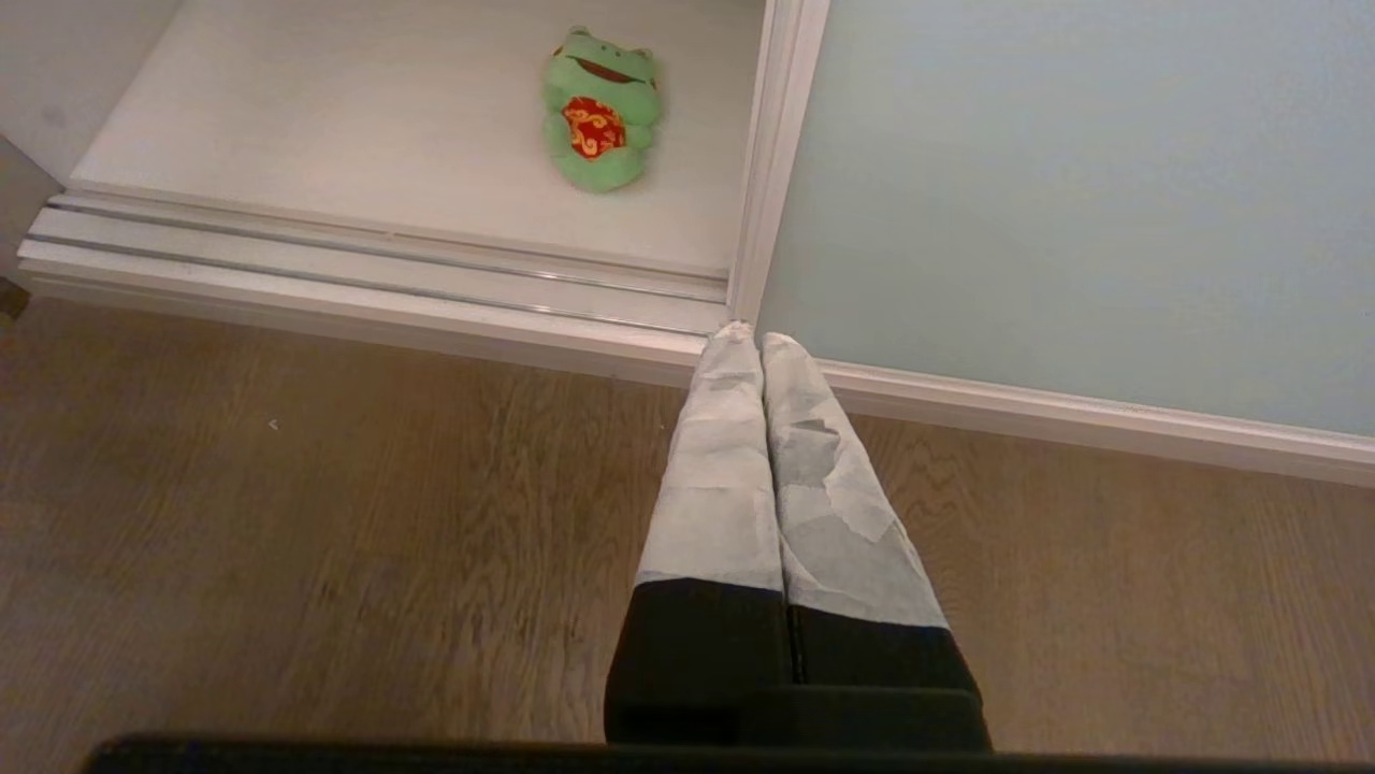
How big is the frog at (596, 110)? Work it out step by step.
True size ≈ 16.0 cm
Endpoints: (577, 187), (614, 45)
Size in the image = sqrt((614 - 577)^2 + (187 - 45)^2) = 147 px
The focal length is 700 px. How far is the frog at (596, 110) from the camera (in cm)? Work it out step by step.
Depth = focal length * true size / size in the image = 700 * 16.0 / 147 = 76.2 cm
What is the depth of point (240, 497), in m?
0.687
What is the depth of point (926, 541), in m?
0.698
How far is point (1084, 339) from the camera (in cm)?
58.2
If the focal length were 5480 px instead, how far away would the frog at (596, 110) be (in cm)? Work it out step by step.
Depth = focal length * true size / size in the image = 5480 * 16.0 / 147 = 596.5 cm
